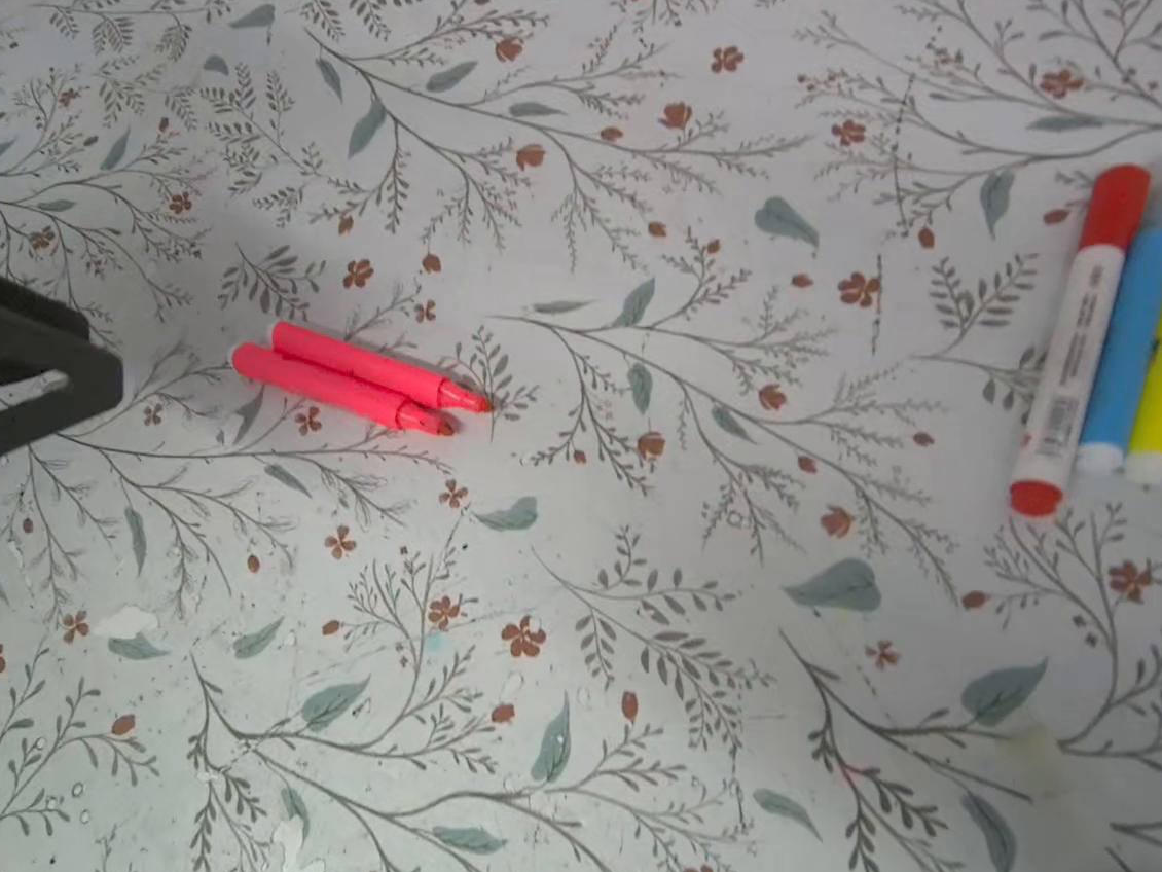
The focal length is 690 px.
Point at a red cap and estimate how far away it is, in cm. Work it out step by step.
Pixel: (1122, 186)
Endpoints: (1107, 244), (1126, 165)
Span in the image = sqrt((1126 - 1107)^2 + (244 - 165)^2) = 81 px
True span: about 3.4 cm
Depth = focal length * true span / span in the image = 690 * 3.4 / 81 = 29.0 cm
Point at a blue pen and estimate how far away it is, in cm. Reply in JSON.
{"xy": [1150, 259], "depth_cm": 26.3}
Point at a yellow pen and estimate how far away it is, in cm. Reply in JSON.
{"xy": [1156, 443], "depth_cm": 24.2}
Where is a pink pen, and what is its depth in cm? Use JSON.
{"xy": [382, 405], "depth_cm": 31.2}
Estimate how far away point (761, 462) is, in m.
0.283
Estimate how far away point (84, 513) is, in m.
0.341
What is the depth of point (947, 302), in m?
0.288
